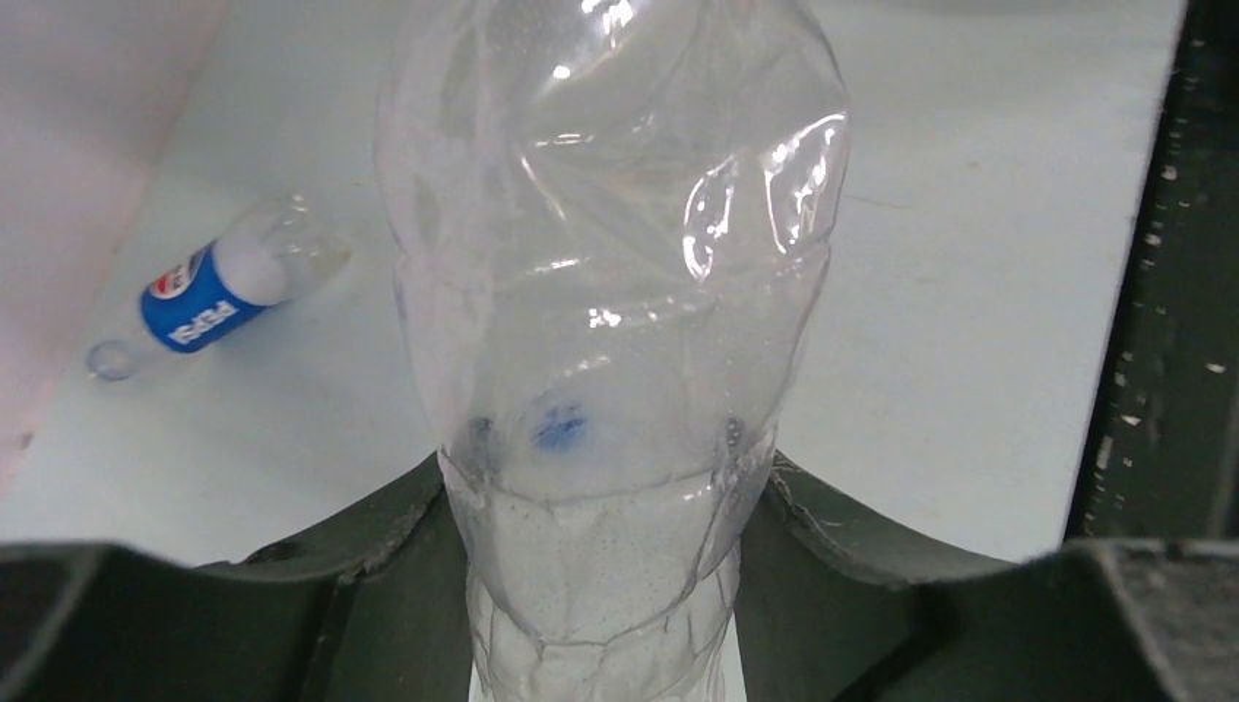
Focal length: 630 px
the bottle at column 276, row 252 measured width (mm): 52
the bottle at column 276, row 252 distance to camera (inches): 16.6
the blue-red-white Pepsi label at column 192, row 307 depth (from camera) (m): 0.416
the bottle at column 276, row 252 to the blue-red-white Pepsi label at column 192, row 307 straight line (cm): 6.6
